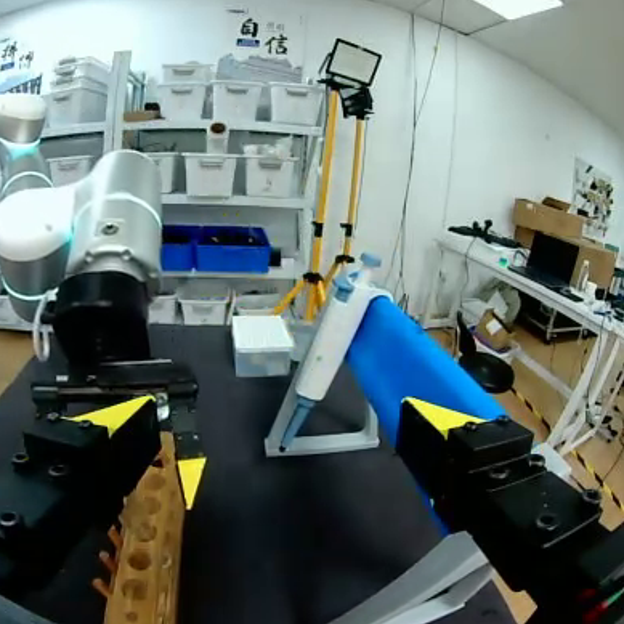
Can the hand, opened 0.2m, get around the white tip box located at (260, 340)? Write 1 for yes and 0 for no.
1

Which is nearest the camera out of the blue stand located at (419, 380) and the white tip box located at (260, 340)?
the blue stand

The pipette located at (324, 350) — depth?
29.0cm

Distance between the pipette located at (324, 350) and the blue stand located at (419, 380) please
10.7cm

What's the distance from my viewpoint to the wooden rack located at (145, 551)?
19.5cm

